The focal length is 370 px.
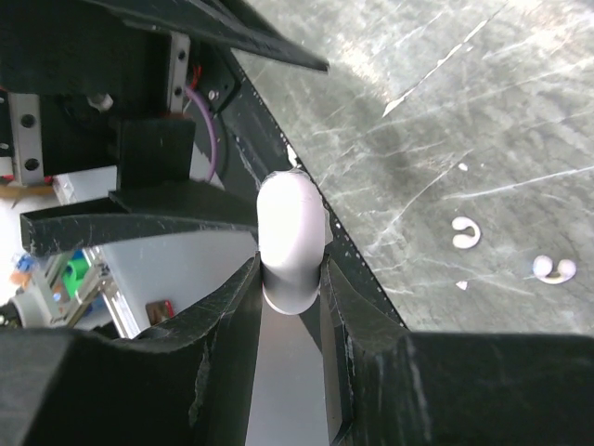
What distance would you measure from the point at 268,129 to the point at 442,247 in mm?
236

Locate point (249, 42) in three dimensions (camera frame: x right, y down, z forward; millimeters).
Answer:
(-23, -74, 151)

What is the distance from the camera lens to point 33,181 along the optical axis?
0.168m

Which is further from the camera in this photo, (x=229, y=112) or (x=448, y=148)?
(x=229, y=112)

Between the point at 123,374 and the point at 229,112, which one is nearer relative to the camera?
the point at 123,374

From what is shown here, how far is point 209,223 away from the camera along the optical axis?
19.1 centimetres

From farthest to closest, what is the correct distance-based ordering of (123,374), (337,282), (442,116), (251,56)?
(251,56) → (442,116) → (337,282) → (123,374)

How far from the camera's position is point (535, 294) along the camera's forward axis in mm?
299

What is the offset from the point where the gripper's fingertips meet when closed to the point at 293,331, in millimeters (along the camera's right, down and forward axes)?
(-7, 119, 307)

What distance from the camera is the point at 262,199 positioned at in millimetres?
130

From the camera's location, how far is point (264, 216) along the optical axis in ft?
0.423

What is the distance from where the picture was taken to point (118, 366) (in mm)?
41

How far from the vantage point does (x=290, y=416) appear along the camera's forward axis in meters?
0.484

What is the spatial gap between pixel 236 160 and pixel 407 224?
0.234m

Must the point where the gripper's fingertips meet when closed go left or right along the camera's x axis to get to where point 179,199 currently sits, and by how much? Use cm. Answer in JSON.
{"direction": "left", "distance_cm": 6.4}

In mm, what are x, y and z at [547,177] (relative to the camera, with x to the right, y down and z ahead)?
(190, -34, 282)

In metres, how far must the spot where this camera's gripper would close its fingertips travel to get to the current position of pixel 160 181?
0.115

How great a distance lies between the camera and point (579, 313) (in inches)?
11.14

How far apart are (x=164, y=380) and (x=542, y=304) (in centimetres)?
33.1

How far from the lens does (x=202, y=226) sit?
0.191 metres

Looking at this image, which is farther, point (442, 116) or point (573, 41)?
point (442, 116)

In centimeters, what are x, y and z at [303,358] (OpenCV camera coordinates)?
(-0.1, 17.0, 45.4)

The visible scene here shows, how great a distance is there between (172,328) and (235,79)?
1.382 feet

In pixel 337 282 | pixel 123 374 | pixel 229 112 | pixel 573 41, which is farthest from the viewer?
pixel 229 112

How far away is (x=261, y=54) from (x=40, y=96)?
9.9cm

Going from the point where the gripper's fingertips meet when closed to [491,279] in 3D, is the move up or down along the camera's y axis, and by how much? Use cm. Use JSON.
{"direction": "down", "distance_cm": 3.2}

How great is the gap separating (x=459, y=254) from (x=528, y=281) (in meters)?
0.057
